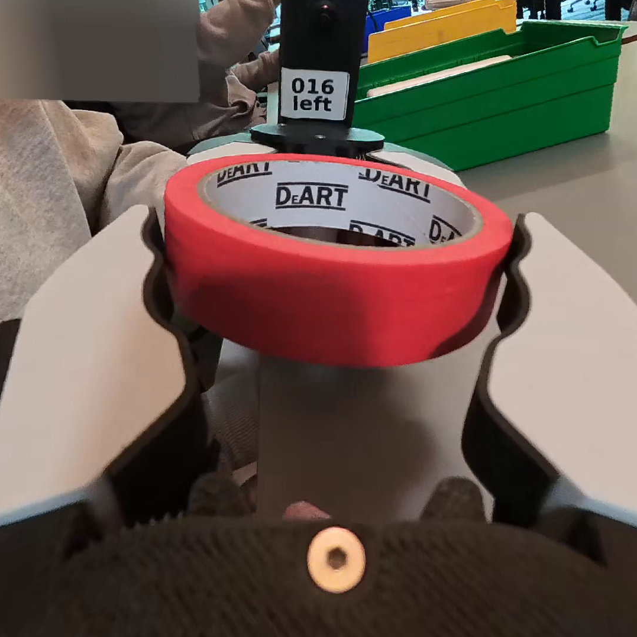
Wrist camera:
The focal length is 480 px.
Prompt: In this image, which is closer: the surface at x=276, y=182 or the surface at x=191, y=314?
(A) the surface at x=191, y=314 (B) the surface at x=276, y=182
Response: (A)

Prompt: Depth to the surface at x=333, y=345, please.
(A) 68 millimeters (B) 44 millimeters (C) 104 millimeters
Response: (C)

Prompt: Depth of the surface at x=26, y=123 from the viewer?
(A) 168 millimeters (B) 278 millimeters
Response: (B)

Prompt: Tell me how far it is between the surface at x=26, y=123 and the surface at x=276, y=182.
(A) 429 millimeters (B) 215 millimeters
Response: (B)

Prompt: Along the viewing direction, how far away is the surface at x=459, y=490?
(A) 21 millimeters (B) 66 millimeters (C) 37 millimeters
Response: (B)

Prompt: Under 200 millimeters from the camera, the surface at x=608, y=222?
(A) No (B) Yes
Response: (A)

